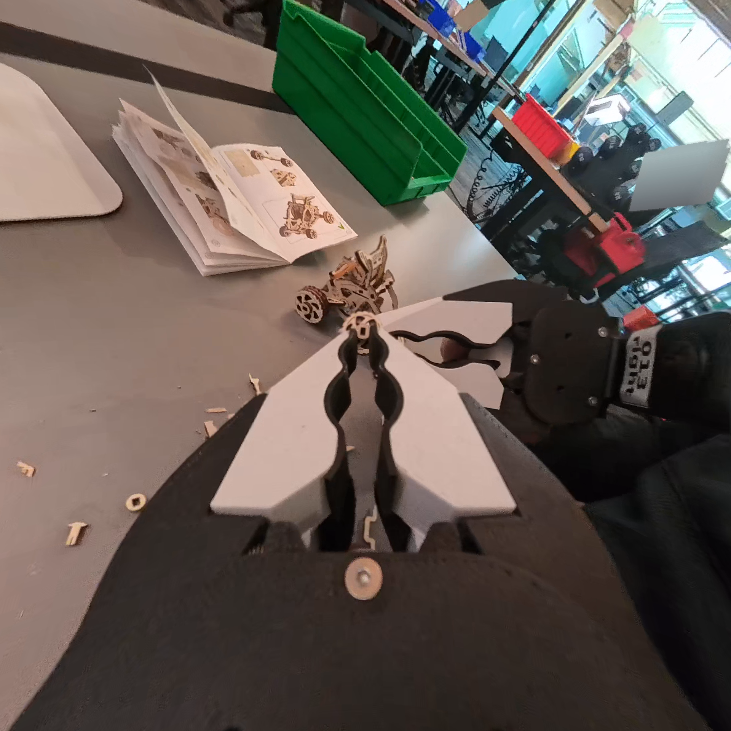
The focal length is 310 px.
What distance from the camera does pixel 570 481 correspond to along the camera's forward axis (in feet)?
0.951

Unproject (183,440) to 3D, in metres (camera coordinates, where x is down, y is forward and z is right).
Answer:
(0.046, 0.188, -0.112)

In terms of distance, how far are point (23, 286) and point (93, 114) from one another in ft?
0.675

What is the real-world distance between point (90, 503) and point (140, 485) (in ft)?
0.067

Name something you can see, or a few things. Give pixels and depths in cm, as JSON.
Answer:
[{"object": "grey counter", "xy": [99, 336], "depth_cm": 19.2}, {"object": "green bin", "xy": [356, 110], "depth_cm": 43.3}, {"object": "open instruction booklet", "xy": [237, 205], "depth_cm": 24.9}, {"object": "part-built wooden buggy", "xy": [348, 284], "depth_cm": 27.0}]

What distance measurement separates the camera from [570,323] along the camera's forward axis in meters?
0.175

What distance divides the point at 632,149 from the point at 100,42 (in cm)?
184.8

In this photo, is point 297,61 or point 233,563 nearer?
point 233,563

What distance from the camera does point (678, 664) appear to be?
145 mm

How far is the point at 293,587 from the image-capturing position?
0.158 ft

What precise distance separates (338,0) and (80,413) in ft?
10.336

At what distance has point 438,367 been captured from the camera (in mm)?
176

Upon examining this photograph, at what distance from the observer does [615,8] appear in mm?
4556

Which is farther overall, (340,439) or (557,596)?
(340,439)

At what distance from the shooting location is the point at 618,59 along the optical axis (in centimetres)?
472.7

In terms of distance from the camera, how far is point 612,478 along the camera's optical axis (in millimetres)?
276

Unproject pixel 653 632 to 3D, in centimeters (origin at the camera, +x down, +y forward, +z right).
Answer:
(13.9, 15.9, 15.0)

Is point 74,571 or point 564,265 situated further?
point 564,265
